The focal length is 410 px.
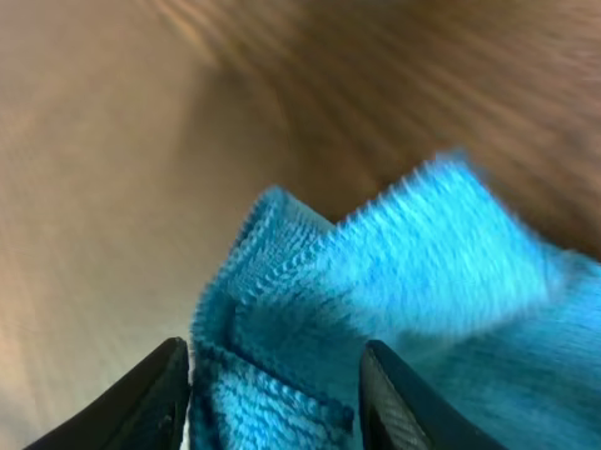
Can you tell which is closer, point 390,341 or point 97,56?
point 390,341

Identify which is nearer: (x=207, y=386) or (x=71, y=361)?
(x=207, y=386)

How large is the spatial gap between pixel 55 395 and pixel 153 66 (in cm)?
19.1

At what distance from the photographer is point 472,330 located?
14.5 cm

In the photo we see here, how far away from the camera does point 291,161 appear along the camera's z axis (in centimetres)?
19.5

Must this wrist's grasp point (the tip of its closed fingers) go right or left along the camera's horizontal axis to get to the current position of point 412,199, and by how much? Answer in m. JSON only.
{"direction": "right", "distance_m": 0.047}

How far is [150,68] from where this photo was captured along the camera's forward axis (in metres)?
0.244

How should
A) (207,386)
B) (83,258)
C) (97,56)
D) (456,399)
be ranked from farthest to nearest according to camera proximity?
(97,56), (83,258), (456,399), (207,386)

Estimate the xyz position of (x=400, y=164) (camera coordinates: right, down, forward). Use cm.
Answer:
(4.3, -2.6, 18.0)

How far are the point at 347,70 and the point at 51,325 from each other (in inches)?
7.81

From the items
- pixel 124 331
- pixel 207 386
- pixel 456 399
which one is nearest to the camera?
pixel 207 386

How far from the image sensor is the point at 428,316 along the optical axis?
0.144 metres

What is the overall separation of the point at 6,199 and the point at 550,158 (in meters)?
0.290

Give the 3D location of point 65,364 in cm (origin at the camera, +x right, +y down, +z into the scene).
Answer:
(-11.4, 6.8, 18.9)

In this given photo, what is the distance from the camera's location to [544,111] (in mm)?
172

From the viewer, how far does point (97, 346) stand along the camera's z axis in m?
0.188

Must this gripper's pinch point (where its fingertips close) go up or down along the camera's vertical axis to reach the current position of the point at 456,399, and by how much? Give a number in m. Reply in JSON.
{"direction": "down", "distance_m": 0.024}

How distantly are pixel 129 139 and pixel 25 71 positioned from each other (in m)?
0.129

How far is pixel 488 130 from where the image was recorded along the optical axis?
17.5 cm

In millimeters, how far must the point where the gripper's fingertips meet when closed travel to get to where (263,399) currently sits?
8

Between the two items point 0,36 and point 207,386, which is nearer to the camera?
point 207,386

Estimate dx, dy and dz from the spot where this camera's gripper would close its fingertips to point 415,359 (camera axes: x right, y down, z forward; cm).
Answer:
(4.6, 1.2, 4.9)

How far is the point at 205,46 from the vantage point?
0.780 ft

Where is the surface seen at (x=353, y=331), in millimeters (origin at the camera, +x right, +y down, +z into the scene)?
(18, 36, 139)

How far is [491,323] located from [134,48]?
0.832ft

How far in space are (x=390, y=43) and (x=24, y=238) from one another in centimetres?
22.8

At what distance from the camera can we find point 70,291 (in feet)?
0.664
